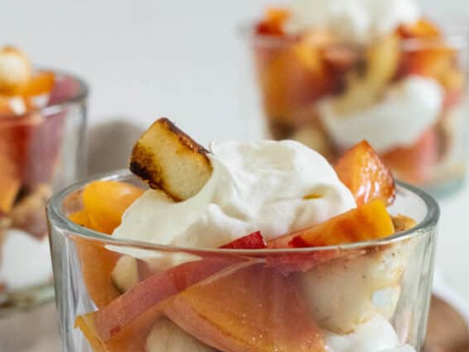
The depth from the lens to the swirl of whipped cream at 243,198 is 46.5 centimeters.
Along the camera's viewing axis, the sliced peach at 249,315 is 45.0 centimeters out.
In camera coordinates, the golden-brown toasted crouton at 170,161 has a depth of 47.4 centimeters.
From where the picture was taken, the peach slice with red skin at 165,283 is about 45.1 centimeters away.
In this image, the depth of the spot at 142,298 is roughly 45.5 centimeters.
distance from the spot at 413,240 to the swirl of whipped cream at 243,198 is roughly 4.1 centimeters
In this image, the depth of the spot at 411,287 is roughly 47.2 centimeters.
